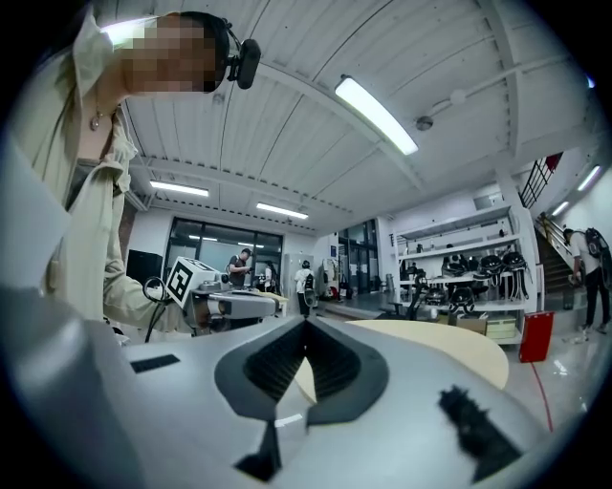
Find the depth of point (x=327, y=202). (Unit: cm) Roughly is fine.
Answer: 337
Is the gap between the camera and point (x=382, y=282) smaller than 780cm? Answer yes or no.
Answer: yes
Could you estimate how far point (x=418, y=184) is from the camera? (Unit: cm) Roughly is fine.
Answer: 215
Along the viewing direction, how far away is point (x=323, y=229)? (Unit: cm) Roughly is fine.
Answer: 484
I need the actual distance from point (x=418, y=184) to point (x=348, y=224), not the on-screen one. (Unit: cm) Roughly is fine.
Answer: 211
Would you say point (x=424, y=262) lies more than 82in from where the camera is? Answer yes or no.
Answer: yes
